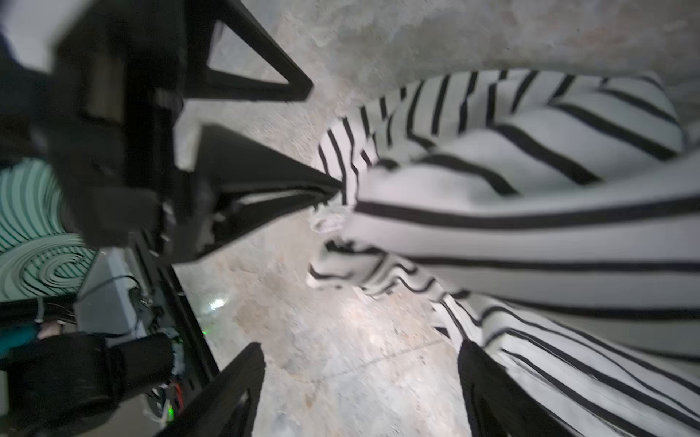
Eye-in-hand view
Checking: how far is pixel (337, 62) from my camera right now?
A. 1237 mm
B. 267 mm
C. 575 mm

B.

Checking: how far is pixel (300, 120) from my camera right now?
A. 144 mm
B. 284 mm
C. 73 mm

B.

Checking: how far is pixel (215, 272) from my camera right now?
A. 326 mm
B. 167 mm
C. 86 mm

A.

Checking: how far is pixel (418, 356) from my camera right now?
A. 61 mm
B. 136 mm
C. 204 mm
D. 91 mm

C.

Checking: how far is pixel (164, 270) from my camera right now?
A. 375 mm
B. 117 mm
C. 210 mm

A.

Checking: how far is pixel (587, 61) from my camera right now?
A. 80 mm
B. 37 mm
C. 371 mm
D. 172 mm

D.

